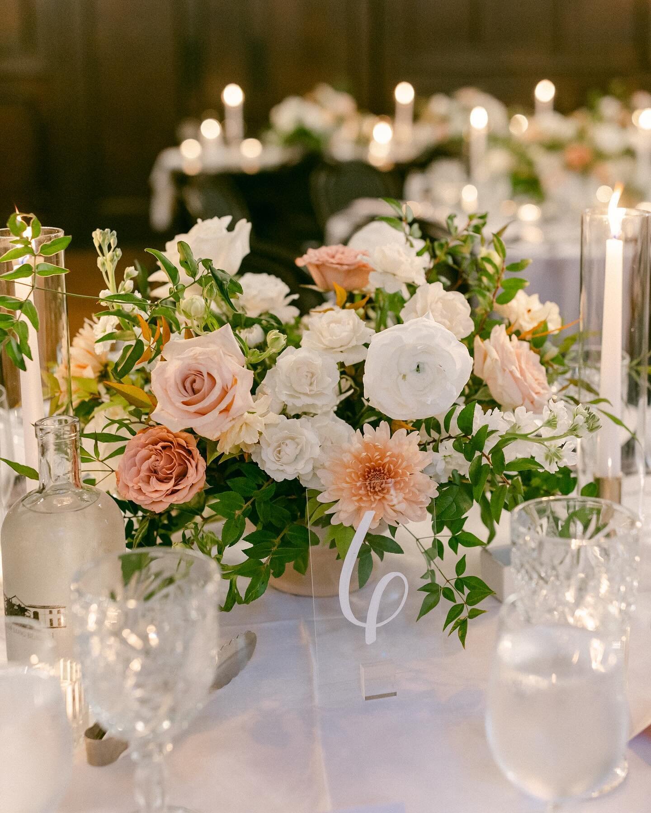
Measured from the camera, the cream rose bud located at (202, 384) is 0.937 metres away.
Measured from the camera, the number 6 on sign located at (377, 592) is 0.970 metres away.
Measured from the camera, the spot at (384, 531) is 1.006 metres away.
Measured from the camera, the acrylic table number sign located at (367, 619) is 0.970 metres away.
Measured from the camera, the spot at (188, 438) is 0.965 metres away.
